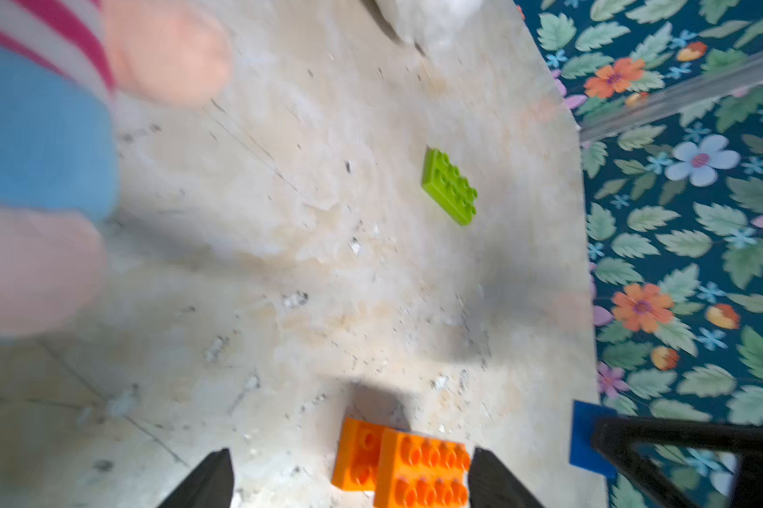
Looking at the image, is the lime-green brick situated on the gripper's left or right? right
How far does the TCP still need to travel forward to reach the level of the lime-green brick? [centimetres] 20.1
